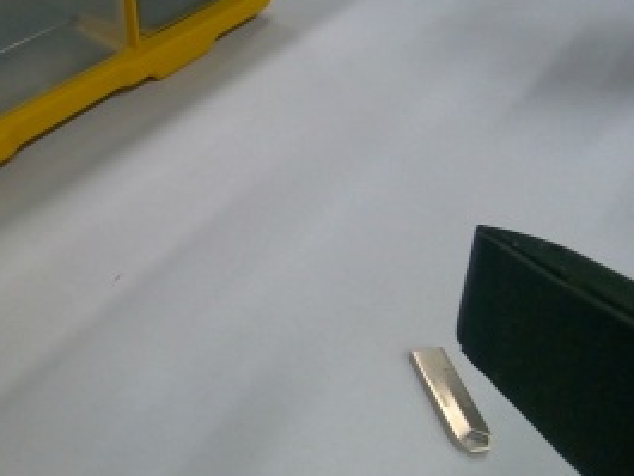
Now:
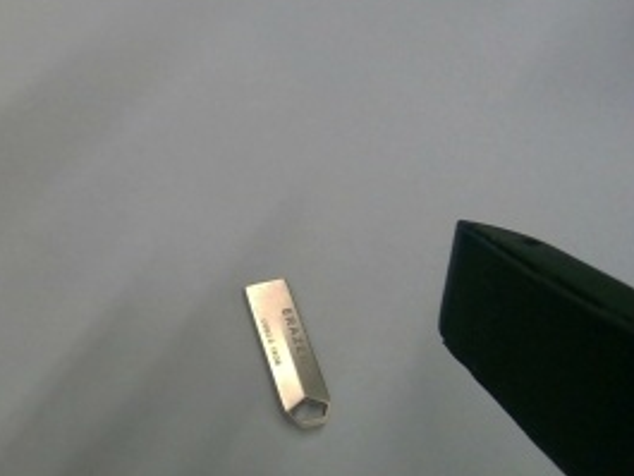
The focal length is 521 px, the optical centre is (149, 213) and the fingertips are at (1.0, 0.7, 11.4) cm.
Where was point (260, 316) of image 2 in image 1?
[426, 372]
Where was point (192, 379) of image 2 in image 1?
[381, 413]
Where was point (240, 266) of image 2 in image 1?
[405, 338]
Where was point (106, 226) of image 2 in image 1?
[299, 305]
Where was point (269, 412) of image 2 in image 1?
[443, 441]
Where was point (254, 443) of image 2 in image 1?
[436, 462]
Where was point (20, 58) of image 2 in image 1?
[219, 183]
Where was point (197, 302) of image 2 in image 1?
[376, 361]
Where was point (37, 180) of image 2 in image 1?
[243, 271]
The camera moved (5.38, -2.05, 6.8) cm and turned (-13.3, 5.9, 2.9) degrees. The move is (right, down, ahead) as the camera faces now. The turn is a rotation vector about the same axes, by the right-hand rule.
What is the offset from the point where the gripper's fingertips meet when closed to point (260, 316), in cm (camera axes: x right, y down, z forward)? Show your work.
Match in image 1: (426, 372)
Lens distortion: small
With the camera's turn undone = (426, 372) rotated by (13.3, -5.9, -2.9) degrees = (356, 231)
Parallax in x = 356 - 260 = 96 px
Pixels from centre = 356 - 149 = 207 px
Depth = (focal length * move right - pixels from centre * move ahead) / parallax = (521 * 5.38 - 207 * 6.8) / 96 = (2802.98 - 1407.6) / 96 = 1395.38 / 96 = 14.5 cm
Right of the camera = (x - centre x) * depth / focal length = (260 - 149) * 14.5 / 521 = 3.1 cm
Down from the camera = (y - centre y) * depth / focal length = (316 - 213) * 14.5 / 521 = 2.9 cm
Offset = (right, down, depth) - fingertips = (3.1, 2.9, 14.5) - (1.0, 0.7, 11.4) = (2.1, 2.2, 3.1) cm
Would the fingertips close on that exact spot? no
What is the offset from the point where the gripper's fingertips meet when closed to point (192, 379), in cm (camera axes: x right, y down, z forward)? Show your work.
Match in image 1: (381, 413)
Lens distortion: small
With the camera's turn undone = (381, 413) rotated by (13.3, -5.9, -2.9) degrees = (315, 269)
Parallax in x = 315 - 192 = 123 px
Pixels from centre = 315 - 149 = 166 px
Depth = (focal length * move right - pixels from centre * move ahead) / parallax = (521 * 5.38 - 166 * 6.8) / 123 = (2802.98 - 1128.8) / 123 = 1674.18 / 123 = 13.6 cm
Right of the camera = (x - centre x) * depth / focal length = (192 - 149) * 13.6 / 521 = 1.1 cm
Down from the camera = (y - centre y) * depth / focal length = (379 - 213) * 13.6 / 521 = 4.3 cm
Offset = (right, down, depth) - fingertips = (1.1, 4.3, 13.6) - (1.0, 0.7, 11.4) = (0.1, 3.6, 2.2) cm
Would the fingertips close on that exact spot? no
